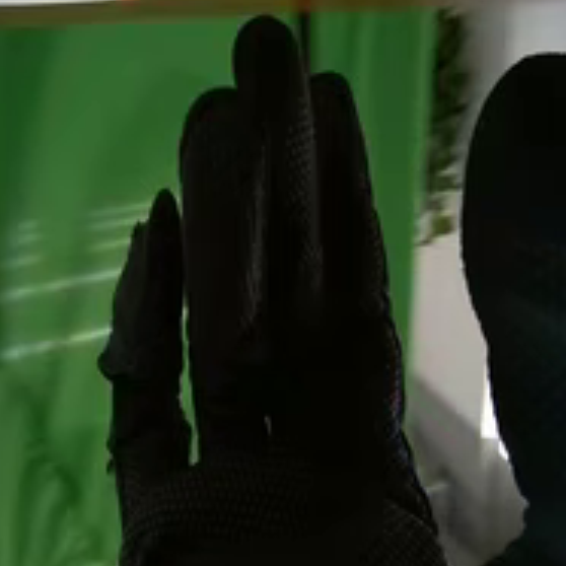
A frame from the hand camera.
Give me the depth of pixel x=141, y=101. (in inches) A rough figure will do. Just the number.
45
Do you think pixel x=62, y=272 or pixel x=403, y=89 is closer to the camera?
pixel x=62, y=272
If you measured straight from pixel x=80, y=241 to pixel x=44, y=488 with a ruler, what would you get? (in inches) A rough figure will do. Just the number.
20
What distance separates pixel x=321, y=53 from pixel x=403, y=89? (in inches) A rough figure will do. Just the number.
14
